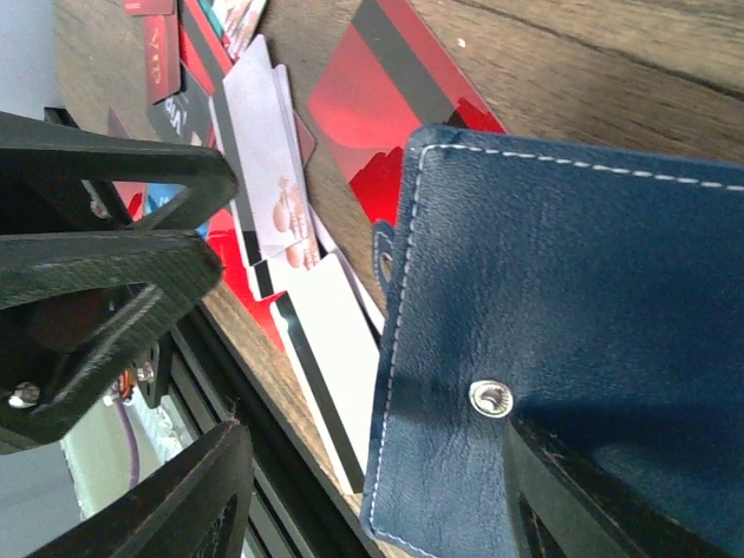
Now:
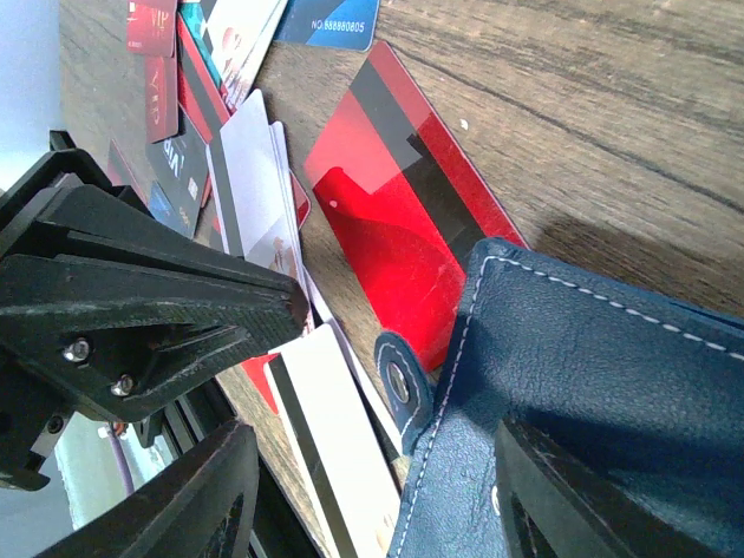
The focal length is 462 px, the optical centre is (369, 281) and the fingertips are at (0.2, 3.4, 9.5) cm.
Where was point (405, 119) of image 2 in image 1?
[405, 46]
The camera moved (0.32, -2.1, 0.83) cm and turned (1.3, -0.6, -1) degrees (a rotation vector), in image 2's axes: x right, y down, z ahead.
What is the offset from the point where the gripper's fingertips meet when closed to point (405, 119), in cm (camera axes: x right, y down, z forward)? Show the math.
In image 1: (405, 46)
Lens distortion: small
Without the rotation = (405, 46) rotated by (-1.3, 0.6, 1) degrees = (413, 60)
Parallax in y = 60 − 119 = -59 px
Pixels from centre = 60 − 281 = -221 px
Depth = (focal length × move down − pixels from centre × move ahead) / parallax = (462 × (-2.1) − (-221) × 0.83) / (-59) = (-970.2 − (-183.43)) / (-59) = -786.77 / (-59) = 13.3 cm
Right of the camera = (x − centre x) × depth / focal length = (405 − 369) × 13.3 / 462 = 1.0 cm
Down from the camera = (y − centre y) × depth / focal length = (119 − 281) × 13.3 / 462 = -4.7 cm
Offset = (right, down, depth) − fingertips = (1.0, -4.7, 13.3) − (0.2, 3.4, 9.5) = (0.8, -8.1, 3.8) cm
Would closing now pinch that exact spot? no
